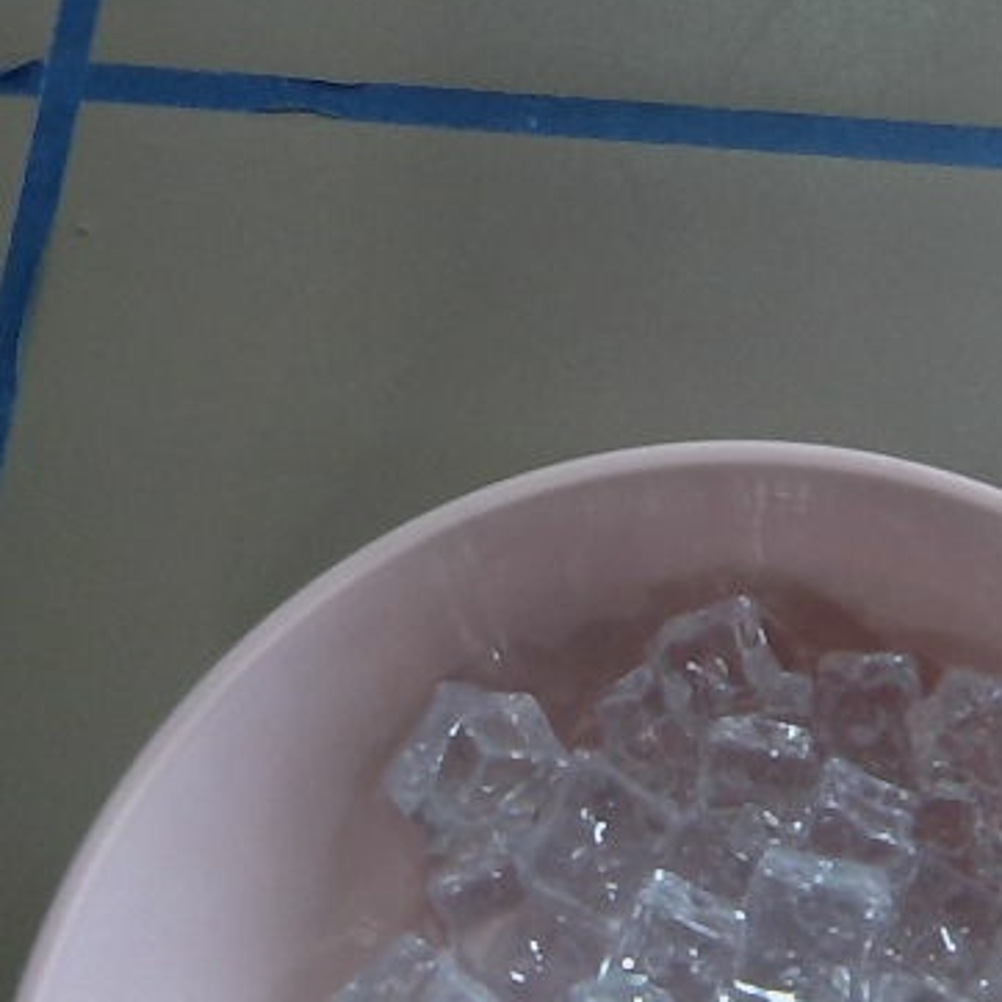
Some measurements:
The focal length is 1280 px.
I'm wondering whether the ice seen at (679,936) is less wide than 4 cm. Answer: yes
